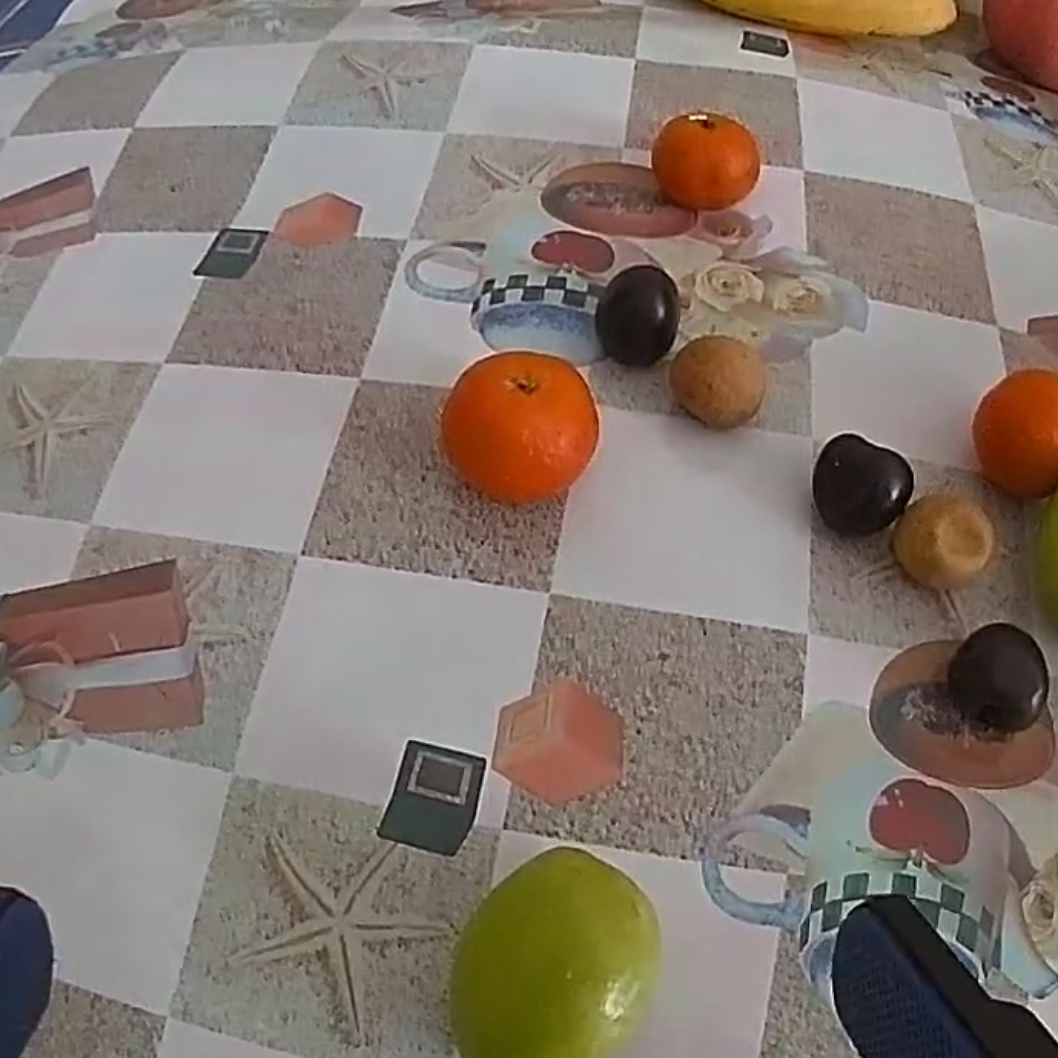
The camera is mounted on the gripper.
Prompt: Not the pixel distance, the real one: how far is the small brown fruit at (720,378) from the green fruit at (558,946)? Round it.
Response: 0.15 m

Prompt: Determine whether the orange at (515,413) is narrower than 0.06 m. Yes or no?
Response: yes

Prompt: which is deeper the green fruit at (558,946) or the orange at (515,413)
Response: the orange

